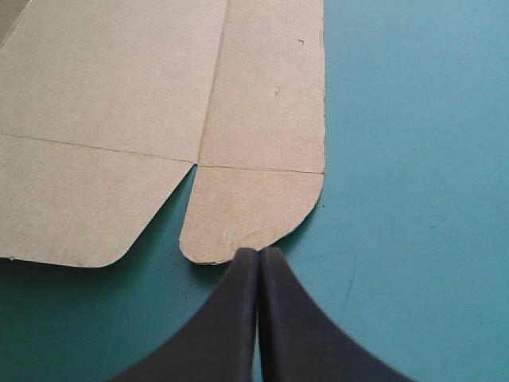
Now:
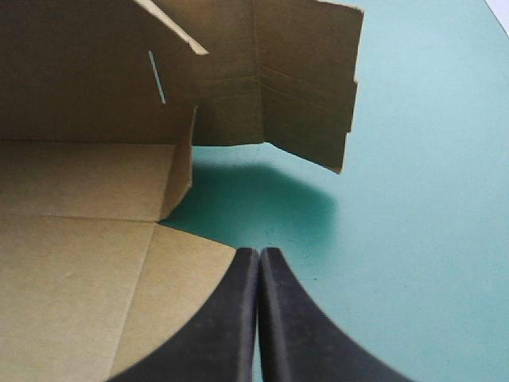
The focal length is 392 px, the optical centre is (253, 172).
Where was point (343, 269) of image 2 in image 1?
[352, 205]
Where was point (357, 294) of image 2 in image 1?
[368, 238]
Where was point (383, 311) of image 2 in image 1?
[402, 261]
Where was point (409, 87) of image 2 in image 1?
out of view
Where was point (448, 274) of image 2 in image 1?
[492, 217]
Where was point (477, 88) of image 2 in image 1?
out of view
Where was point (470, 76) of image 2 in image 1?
out of view
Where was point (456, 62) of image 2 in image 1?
out of view
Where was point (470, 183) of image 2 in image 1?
out of view
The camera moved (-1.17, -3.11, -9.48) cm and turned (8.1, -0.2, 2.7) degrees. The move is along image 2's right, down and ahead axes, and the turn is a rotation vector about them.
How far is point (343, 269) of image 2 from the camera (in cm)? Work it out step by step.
Match in image 1: (352, 205)
Lens distortion: small
With the camera's turn undone = (352, 205) rotated by (-8.1, 0.2, -2.7) degrees = (358, 257)
Parallax in x = 358 - 343 = 15 px
Pixels from centre = 358 - 253 = 105 px
Depth = (focal length * move right - pixels from centre * move ahead) / parallax = (392 * (-1.17) - 105 * (-9.48)) / 15 = (-458.64 - (-995.4)) / 15 = 536.76 / 15 = 35.8 cm
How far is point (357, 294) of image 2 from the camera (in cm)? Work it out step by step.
Match in image 1: (368, 238)
Lens distortion: small
With the camera's turn undone = (368, 238) rotated by (-8.1, 0.2, -2.7) degrees = (378, 291)
Parallax in x = 378 - 357 = 21 px
Pixels from centre = 378 - 253 = 125 px
Depth = (focal length * move right - pixels from centre * move ahead) / parallax = (392 * (-1.17) - 125 * (-9.48)) / 21 = (-458.64 - (-1185)) / 21 = 726.36 / 21 = 34.6 cm
